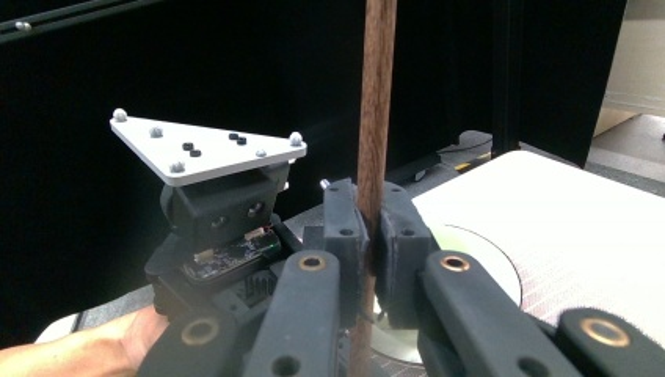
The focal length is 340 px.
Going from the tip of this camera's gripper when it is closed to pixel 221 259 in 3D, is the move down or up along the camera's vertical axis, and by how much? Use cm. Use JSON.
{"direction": "down", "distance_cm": 2.8}

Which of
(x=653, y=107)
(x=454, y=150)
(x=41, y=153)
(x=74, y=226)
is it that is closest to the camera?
(x=41, y=153)

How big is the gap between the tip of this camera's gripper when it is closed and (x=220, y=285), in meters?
0.082

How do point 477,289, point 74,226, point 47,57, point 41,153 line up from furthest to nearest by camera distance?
point 74,226
point 41,153
point 47,57
point 477,289

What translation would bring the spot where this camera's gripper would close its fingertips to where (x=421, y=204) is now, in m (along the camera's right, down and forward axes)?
(0.123, 0.020, 0.392)

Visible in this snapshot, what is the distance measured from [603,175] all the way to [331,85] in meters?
1.228

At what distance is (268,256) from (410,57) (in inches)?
54.10

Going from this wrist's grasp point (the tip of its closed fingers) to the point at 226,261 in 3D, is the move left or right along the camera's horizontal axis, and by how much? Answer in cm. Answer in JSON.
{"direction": "left", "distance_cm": 5.8}

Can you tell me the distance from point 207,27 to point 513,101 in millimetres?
1220

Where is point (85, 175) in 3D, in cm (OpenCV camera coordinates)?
(-73.2, -3.6, 100.5)

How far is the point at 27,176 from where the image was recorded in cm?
93.9

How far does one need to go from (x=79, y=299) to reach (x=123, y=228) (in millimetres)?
307

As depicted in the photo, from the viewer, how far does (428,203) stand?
1.647 feet

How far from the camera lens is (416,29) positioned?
1337 millimetres

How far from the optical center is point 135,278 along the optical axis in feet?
3.955

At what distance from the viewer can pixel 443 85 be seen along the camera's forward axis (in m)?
1.522

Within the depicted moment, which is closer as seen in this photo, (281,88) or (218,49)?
(218,49)

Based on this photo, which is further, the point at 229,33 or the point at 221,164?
the point at 229,33

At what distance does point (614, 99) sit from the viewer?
1425 millimetres

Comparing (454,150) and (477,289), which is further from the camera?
(454,150)

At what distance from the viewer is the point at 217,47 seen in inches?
40.22

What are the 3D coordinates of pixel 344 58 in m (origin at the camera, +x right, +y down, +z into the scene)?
(0.045, -0.463, 1.230)

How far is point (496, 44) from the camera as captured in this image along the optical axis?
1368 mm

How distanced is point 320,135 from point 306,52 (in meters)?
0.309

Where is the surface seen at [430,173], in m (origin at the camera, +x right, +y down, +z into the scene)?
(0.492, -0.068, 1.698)

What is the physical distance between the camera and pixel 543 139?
1397 millimetres

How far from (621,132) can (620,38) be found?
1.847ft
